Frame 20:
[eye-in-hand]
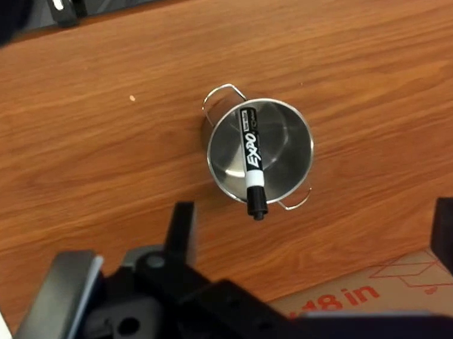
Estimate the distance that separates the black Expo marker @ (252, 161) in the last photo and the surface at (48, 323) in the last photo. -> 0.339 metres
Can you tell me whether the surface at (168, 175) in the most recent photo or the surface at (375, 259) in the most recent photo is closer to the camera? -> the surface at (168, 175) in the most recent photo
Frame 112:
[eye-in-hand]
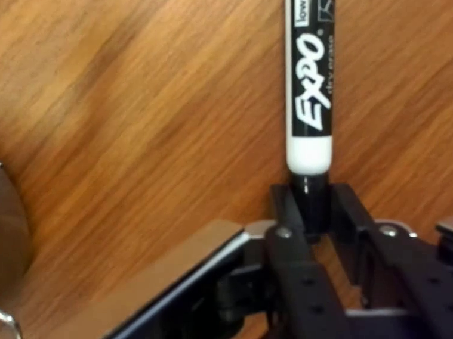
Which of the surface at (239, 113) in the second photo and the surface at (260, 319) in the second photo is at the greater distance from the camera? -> the surface at (239, 113) in the second photo
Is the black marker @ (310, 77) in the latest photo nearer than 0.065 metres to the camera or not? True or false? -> false
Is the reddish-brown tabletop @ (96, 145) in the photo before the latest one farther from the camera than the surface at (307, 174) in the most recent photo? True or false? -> true
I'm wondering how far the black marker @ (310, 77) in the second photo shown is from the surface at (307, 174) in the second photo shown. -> 0.036 metres
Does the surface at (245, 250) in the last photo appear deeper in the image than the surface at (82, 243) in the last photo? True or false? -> false
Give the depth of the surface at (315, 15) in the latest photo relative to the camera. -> 0.149 metres
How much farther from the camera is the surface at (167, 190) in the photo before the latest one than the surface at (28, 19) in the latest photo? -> 0.278 metres
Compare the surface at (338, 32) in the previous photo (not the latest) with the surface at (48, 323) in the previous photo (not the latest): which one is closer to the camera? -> the surface at (48, 323) in the previous photo (not the latest)
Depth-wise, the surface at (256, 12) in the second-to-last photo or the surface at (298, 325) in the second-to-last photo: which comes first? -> the surface at (298, 325) in the second-to-last photo
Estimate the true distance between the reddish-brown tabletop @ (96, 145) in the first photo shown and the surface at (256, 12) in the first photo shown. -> 0.199 metres
